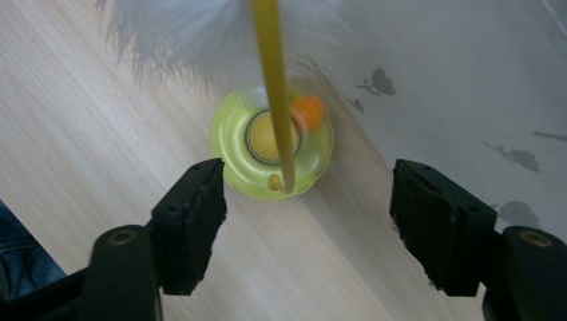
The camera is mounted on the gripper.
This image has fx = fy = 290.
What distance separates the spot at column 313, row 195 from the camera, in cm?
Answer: about 25.4 centimetres
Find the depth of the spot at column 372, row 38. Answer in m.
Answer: about 0.153 metres
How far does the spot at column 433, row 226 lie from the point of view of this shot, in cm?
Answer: about 7.6 centimetres
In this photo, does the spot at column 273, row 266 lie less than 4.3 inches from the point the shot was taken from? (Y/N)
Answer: N
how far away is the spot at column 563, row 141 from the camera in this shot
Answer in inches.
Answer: about 3.9 inches
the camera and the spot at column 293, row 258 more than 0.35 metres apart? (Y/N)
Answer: N
